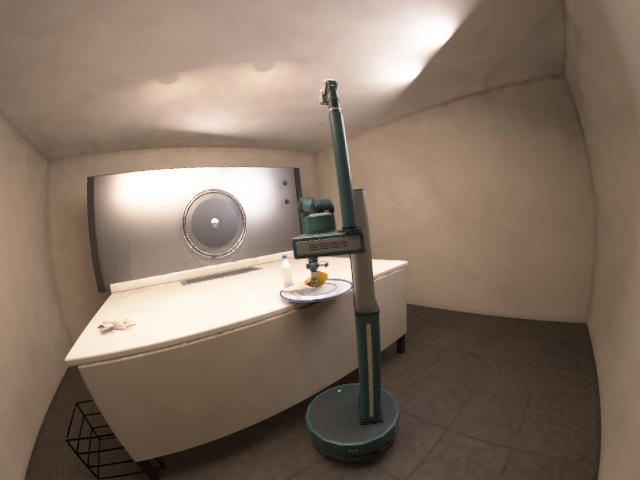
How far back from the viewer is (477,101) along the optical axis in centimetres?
201.4

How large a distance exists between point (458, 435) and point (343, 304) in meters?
1.130

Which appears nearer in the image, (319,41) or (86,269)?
(319,41)

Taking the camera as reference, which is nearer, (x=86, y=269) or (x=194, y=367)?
(x=194, y=367)

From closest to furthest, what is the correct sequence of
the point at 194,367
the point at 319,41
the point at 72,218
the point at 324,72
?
the point at 194,367
the point at 319,41
the point at 324,72
the point at 72,218

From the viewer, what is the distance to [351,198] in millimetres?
840

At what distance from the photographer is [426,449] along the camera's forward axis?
34.85 inches

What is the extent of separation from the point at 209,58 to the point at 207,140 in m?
1.747

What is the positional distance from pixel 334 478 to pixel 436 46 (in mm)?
2935

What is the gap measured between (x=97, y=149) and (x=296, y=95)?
8.574 ft

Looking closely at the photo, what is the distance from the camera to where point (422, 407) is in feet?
4.081

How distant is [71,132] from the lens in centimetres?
137.2

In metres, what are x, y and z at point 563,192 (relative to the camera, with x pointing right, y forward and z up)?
(2.411, 1.483, 0.470)

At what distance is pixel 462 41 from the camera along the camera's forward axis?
119.1cm

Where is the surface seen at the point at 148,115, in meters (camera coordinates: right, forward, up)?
(-1.738, 1.783, 1.262)

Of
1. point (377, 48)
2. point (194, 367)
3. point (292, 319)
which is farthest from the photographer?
point (377, 48)

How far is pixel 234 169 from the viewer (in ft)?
8.999

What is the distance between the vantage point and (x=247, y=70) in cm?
156.6

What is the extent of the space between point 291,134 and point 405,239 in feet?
7.177

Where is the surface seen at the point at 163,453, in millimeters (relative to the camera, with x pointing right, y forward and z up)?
(-798, 693, -1089)

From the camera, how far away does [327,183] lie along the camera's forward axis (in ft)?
13.753

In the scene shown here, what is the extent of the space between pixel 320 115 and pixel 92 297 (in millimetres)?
3774

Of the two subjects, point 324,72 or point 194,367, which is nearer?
point 194,367
